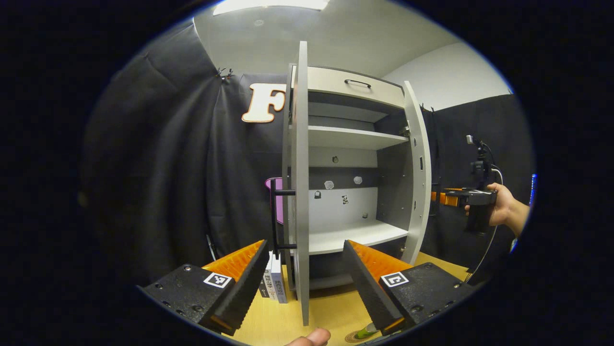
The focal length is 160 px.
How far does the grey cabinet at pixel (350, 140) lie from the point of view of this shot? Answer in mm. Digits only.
592
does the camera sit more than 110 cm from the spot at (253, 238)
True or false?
False.
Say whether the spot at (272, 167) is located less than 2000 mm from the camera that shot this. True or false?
True.
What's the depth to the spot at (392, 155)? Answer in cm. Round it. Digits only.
64
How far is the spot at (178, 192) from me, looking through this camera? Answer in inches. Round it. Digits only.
17
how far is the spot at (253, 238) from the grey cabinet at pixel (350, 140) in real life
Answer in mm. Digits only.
710
